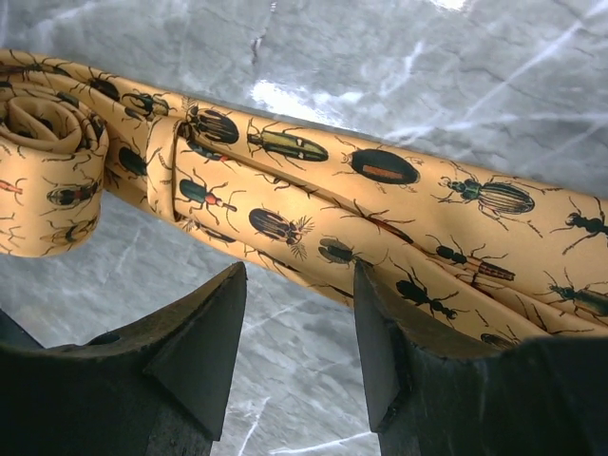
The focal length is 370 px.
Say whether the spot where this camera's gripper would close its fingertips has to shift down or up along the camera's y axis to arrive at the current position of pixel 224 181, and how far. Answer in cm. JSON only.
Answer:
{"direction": "up", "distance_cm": 3.7}

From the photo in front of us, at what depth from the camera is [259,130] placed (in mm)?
145

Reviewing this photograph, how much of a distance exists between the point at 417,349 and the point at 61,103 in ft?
0.597

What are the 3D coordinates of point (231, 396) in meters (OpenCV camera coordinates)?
(-0.049, 0.104, 0.227)

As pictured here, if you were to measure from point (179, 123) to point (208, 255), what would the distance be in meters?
0.067

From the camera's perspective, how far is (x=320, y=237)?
0.146m

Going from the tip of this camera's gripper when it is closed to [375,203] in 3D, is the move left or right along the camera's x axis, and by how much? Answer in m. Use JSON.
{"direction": "right", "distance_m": 0.029}

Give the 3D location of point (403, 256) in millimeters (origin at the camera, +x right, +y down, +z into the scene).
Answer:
(33, 11, 135)

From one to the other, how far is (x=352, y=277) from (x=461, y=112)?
2.80 inches

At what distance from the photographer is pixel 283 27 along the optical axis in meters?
0.131

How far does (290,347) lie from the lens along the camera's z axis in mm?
188

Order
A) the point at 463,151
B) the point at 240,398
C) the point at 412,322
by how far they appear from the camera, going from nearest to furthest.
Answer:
1. the point at 412,322
2. the point at 463,151
3. the point at 240,398

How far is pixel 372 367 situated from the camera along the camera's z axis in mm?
99

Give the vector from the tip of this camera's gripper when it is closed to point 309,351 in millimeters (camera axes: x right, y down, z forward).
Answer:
(4, 44, 35)

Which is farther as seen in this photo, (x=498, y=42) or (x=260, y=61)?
(x=260, y=61)

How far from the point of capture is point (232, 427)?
23.9 cm

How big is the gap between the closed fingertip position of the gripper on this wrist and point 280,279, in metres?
0.027

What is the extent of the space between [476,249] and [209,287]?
0.290 ft

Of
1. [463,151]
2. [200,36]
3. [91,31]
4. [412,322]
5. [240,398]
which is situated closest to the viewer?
[412,322]

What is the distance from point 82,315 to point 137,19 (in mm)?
212

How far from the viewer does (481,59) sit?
0.110 meters

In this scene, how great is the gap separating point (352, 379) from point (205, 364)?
0.103m

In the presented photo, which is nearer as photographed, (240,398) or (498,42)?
(498,42)

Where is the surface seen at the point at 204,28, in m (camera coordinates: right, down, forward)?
(-0.041, -0.077, 0.144)

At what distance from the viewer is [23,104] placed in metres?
0.161

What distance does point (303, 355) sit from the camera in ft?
0.612

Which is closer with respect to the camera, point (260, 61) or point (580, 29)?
point (580, 29)
